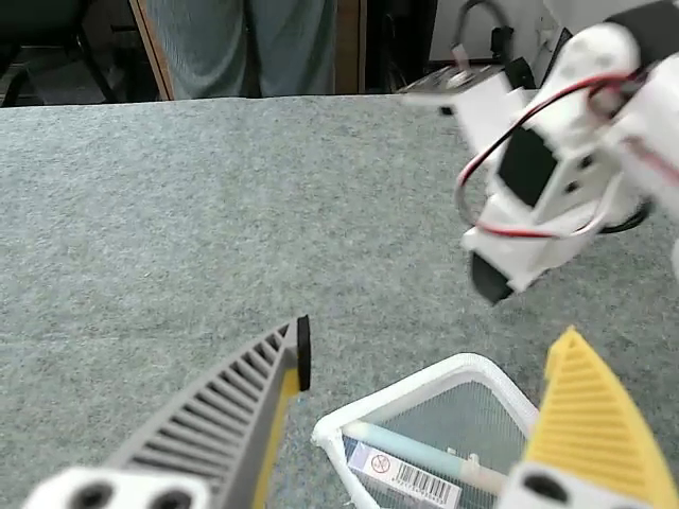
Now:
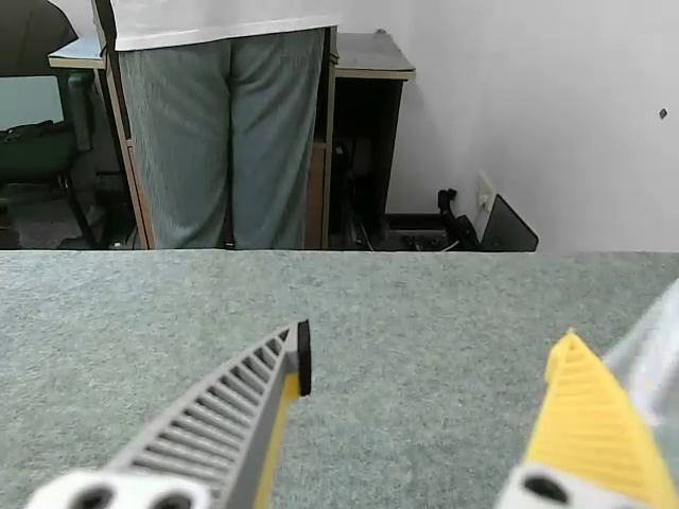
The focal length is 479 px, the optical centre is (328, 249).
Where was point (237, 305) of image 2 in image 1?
[261, 162]
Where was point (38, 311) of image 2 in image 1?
[43, 173]
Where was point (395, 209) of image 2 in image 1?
[440, 55]
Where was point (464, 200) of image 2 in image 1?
[521, 41]
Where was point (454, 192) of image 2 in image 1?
[511, 30]
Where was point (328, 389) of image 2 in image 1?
[368, 254]
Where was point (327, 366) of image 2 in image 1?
[366, 228]
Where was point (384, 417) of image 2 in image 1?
[434, 284]
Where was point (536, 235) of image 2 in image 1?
hidden
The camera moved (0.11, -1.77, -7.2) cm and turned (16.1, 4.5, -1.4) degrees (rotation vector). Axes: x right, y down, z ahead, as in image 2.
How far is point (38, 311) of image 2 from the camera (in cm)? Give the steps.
Match in image 1: (43, 173)
Lens distortion: small
Without the rotation = (43, 173) rotated by (-16.1, -4.5, 1.4) degrees = (-8, 300)
Disparity in x = -8 − 38 = -46 px
Pixels from centre = -8 − 328 = -336 px
Depth = (focal length × move right − pixels from centre × move ahead) / disparity = (479 × 0.11 − (-336) × (-7.2)) / (-46) = (52.69 − 2419.2) / (-46) = -2366.51 / (-46) = 51.4 cm
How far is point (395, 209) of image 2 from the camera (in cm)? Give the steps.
Match in image 1: (440, 55)
Lens distortion: small
Without the rotation = (440, 55) rotated by (-16.1, -4.5, 1.4) degrees = (397, 203)
Disparity in y = 203 − 209 = -6 px, too small to triangulate
Depth by eye ≈ 219.6 cm
